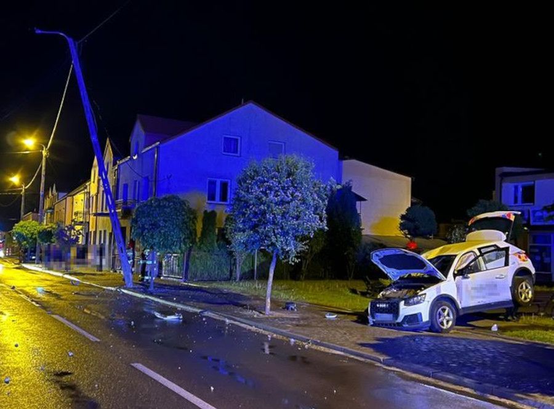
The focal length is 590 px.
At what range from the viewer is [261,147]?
35.3 metres

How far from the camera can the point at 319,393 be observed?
7684 millimetres

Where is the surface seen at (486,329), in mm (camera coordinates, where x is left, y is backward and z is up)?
(-4795, -13609, -2859)

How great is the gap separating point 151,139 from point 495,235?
25292 millimetres

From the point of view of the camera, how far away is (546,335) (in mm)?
12219

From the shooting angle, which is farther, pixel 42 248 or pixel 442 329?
pixel 42 248

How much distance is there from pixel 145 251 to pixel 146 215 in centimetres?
172

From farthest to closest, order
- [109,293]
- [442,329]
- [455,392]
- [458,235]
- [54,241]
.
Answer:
[54,241], [458,235], [109,293], [442,329], [455,392]

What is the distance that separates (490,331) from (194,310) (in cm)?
807

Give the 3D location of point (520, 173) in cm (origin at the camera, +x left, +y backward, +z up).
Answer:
(-1311, -3203, 166)

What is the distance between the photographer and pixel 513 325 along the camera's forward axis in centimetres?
1402

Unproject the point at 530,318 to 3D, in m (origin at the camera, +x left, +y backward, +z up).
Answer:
(-6.45, -15.14, -2.91)

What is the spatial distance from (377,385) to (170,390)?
2909 millimetres

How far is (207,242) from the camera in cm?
2841

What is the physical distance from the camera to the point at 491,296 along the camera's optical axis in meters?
13.7

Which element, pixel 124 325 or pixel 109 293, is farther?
pixel 109 293

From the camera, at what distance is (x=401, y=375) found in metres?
9.12

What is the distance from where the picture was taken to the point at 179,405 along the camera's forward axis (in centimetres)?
671

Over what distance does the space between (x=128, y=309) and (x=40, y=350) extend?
6.90m

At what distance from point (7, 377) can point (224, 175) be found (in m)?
26.3

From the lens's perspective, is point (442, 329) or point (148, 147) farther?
point (148, 147)

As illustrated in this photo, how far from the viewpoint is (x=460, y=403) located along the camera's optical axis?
750 centimetres

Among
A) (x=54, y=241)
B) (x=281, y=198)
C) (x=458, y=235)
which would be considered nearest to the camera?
(x=281, y=198)
